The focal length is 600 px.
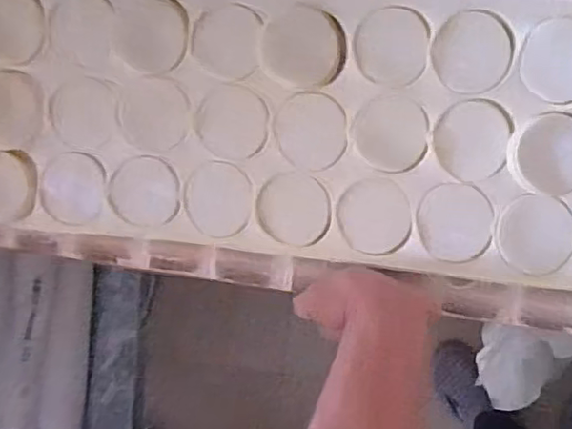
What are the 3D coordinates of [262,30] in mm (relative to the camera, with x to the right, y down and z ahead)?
(-15, -153, 512)

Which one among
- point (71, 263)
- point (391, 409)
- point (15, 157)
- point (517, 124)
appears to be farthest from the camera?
point (71, 263)

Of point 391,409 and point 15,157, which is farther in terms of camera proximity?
point 15,157

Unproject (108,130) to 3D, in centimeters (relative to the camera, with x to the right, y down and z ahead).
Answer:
(-14.8, -7.4, 56.3)

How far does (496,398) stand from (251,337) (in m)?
0.789

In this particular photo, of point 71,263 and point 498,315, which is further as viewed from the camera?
point 71,263

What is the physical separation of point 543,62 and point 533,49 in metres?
0.014

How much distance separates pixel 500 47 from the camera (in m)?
0.457

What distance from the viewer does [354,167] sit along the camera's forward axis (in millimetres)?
498

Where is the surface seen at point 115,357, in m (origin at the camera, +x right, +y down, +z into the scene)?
(-0.347, 0.308, 1.370)

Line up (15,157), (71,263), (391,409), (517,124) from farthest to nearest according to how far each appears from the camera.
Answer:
(71,263), (15,157), (517,124), (391,409)

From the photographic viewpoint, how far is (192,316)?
1.394 meters

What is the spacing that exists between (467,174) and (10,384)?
1.001 meters

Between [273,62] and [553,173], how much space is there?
0.246 meters

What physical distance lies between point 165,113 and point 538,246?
13.18 inches

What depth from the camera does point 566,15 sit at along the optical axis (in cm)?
44.2

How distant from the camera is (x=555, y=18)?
444 millimetres

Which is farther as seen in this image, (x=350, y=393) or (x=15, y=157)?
(x=15, y=157)

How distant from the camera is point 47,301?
122.6 cm

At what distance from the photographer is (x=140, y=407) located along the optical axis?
1.371m

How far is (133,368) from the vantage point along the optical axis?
1.372 m

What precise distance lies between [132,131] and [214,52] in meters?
0.101

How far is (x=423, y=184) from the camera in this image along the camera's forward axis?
48.3cm
